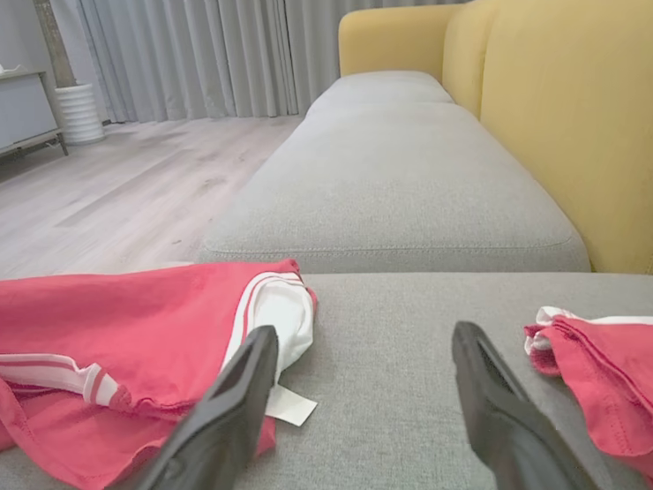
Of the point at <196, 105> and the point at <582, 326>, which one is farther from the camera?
the point at <196, 105>
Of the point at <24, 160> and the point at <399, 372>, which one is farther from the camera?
the point at <24, 160>
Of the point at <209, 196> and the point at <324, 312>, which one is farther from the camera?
the point at <209, 196>
